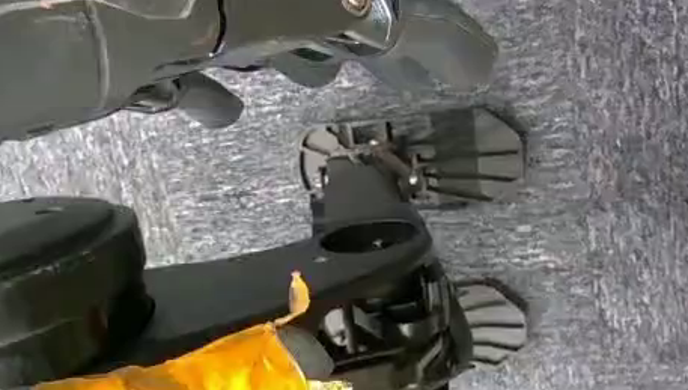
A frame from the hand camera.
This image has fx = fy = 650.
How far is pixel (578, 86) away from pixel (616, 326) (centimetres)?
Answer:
Best guess: 23.8 cm.
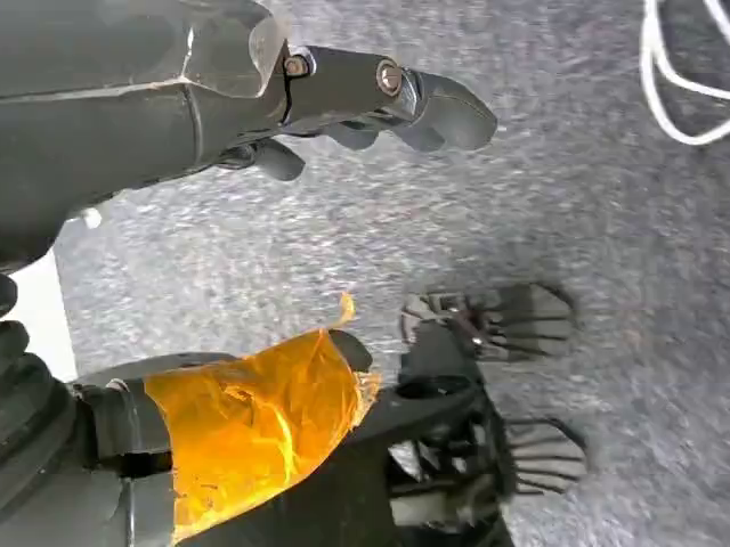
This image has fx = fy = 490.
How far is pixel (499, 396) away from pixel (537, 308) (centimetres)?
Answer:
Best guess: 13.9 cm.
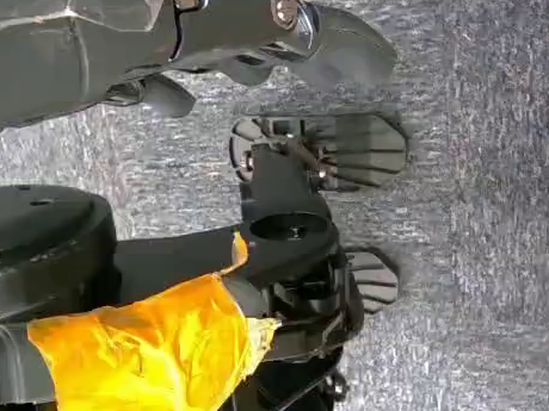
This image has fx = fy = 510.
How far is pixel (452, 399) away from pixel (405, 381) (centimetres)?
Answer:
Best guess: 6.8 cm.
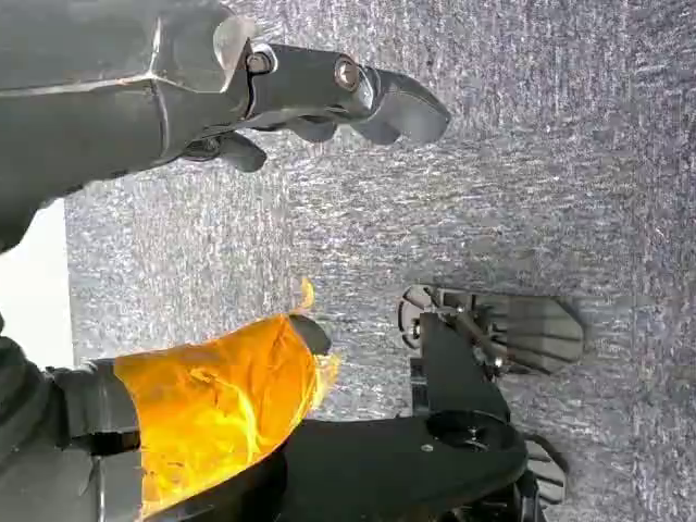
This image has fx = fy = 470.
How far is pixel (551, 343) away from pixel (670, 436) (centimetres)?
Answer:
Best guess: 15.0 cm.
